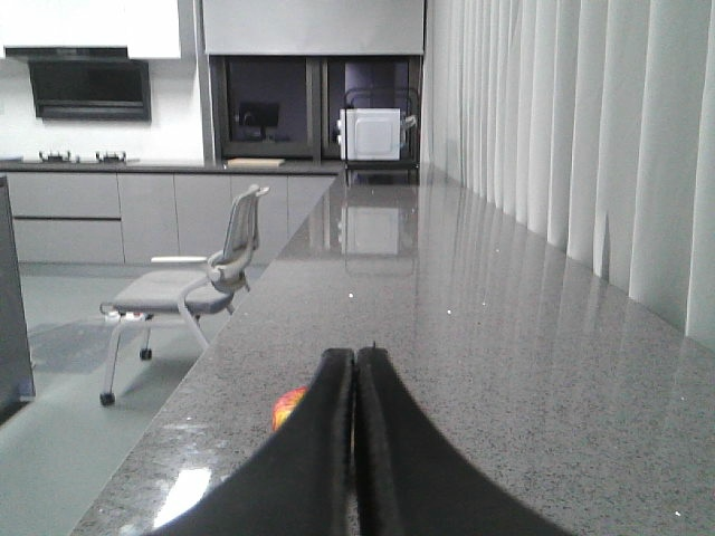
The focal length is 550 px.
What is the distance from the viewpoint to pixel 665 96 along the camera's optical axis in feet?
2.817

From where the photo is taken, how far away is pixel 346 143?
2.854 m

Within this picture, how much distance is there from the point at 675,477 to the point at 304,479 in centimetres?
51.0

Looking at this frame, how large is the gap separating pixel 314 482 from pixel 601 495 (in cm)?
45.9

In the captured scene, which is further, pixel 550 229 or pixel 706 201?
pixel 550 229

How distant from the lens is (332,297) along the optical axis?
0.968 m

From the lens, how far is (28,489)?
1.747 meters

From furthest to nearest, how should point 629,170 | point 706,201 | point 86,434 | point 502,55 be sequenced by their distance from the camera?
point 86,434, point 502,55, point 629,170, point 706,201

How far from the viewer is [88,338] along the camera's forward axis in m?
2.990

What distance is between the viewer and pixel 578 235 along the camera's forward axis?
123.0 centimetres

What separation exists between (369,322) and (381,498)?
2.540 ft

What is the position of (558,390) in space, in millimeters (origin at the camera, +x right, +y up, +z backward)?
(226, -160, -624)

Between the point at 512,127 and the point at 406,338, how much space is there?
1.202 meters

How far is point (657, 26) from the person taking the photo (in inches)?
34.23

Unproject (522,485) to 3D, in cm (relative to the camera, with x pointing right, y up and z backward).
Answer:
(13.7, -19.6, -46.0)

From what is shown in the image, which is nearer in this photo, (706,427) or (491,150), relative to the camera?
(706,427)

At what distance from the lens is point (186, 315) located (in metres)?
2.220

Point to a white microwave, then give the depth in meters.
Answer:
(371,133), 2.834 meters
